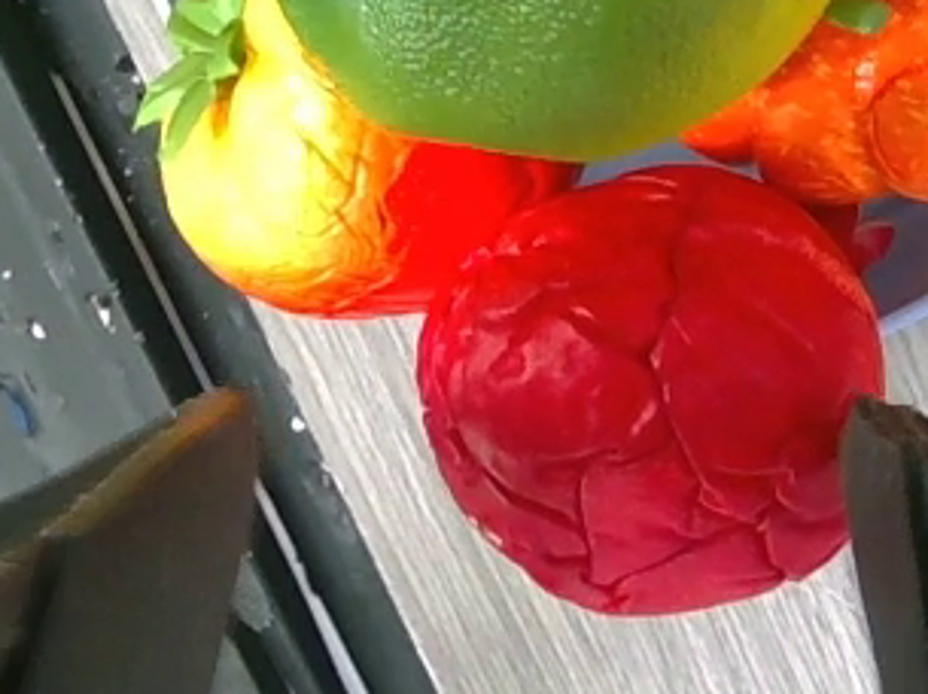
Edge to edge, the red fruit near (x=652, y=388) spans 6 cm.
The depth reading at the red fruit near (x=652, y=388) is 14 cm.
